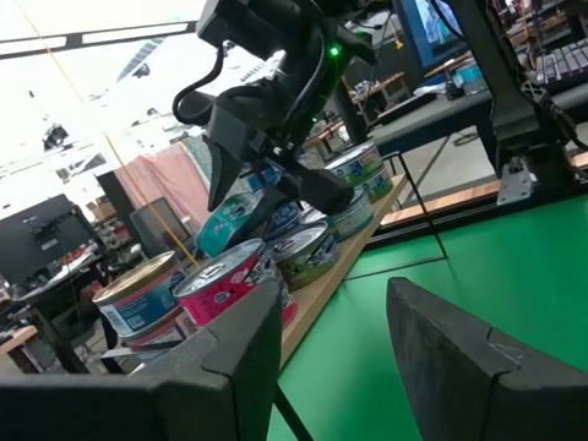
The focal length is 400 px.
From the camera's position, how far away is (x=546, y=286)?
430mm

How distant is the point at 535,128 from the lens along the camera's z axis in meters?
0.544

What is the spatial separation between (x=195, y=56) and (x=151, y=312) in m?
5.606

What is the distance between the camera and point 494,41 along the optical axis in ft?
1.736

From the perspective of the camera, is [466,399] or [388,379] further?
[388,379]

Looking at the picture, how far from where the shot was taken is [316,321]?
0.631 metres

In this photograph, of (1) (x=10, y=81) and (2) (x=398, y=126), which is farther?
(1) (x=10, y=81)

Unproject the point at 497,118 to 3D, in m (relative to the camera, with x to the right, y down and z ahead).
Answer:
(0.298, -0.149, 0.574)

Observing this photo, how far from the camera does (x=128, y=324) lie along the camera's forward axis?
0.353 meters

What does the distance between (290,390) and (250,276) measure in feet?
0.870

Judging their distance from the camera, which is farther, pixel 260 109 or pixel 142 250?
pixel 142 250

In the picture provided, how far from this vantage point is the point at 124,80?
4931 mm

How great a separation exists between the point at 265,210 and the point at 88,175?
509.5 centimetres

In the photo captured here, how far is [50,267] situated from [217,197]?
3.121 metres

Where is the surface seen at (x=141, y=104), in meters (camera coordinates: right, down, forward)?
(-1.926, -1.462, 5.042)

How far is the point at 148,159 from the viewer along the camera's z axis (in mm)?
5107

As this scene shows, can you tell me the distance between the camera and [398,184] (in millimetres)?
548
